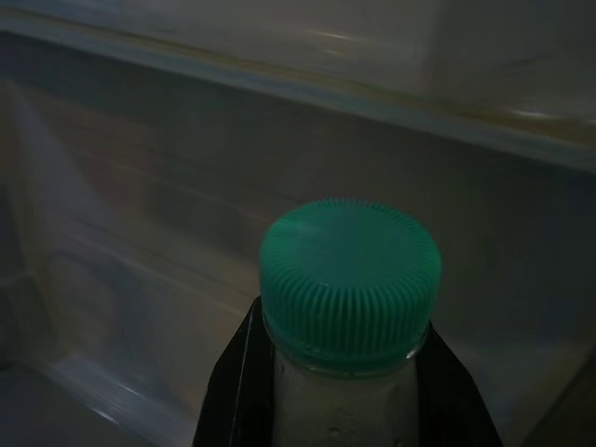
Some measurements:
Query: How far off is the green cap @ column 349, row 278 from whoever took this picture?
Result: 2.5 in
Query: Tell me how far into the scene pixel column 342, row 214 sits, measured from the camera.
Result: 3.0 in
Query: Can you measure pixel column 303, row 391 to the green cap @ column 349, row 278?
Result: 0.9 in
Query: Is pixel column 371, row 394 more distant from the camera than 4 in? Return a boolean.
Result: false
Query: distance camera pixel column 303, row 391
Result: 2.6 in
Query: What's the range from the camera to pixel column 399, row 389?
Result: 2.6 in
